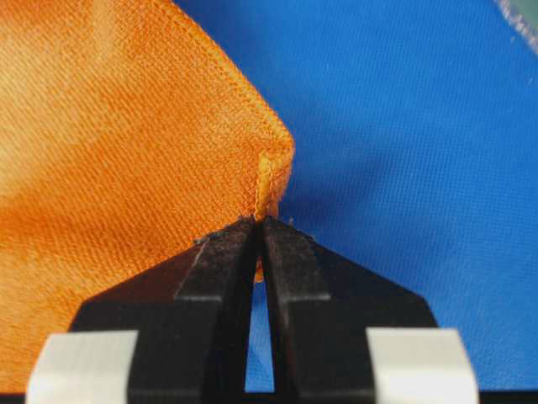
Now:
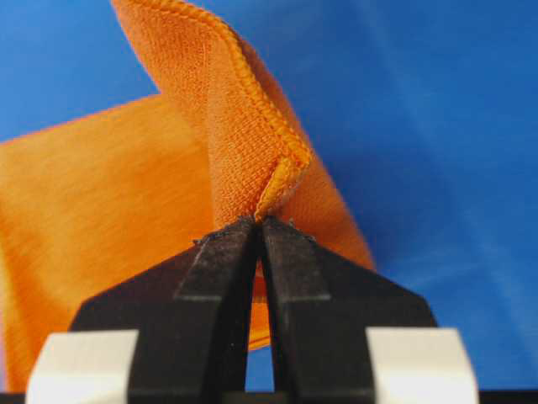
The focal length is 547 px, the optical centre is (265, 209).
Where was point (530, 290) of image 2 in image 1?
hidden
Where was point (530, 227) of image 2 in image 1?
hidden
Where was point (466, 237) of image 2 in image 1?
hidden
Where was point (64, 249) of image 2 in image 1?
out of view
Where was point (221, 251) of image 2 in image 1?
on the gripper
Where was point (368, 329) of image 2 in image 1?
on the gripper
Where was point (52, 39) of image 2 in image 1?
out of view
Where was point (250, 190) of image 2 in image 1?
moved
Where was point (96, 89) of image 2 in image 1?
out of view
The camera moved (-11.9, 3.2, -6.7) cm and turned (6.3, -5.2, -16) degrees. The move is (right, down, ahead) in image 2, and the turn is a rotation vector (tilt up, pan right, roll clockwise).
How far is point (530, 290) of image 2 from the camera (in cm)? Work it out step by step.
Same point in image 1: hidden, so can't triangulate
Depth by eye ≈ 27.7 cm
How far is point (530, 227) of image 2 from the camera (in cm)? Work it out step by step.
Same point in image 1: hidden, so can't triangulate
Depth by eye ≈ 28.8 cm
